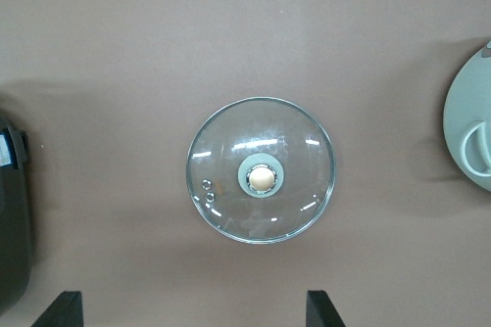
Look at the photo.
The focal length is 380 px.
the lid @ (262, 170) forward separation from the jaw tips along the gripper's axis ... 42.0 cm
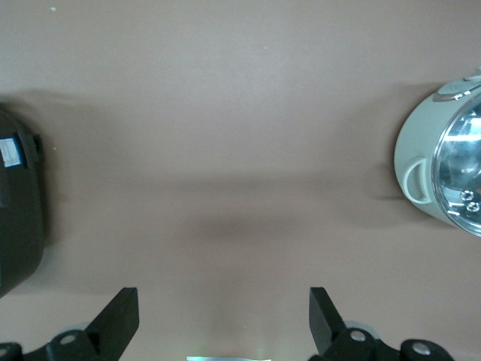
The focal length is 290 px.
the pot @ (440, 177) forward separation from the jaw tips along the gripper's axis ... 26.9 cm
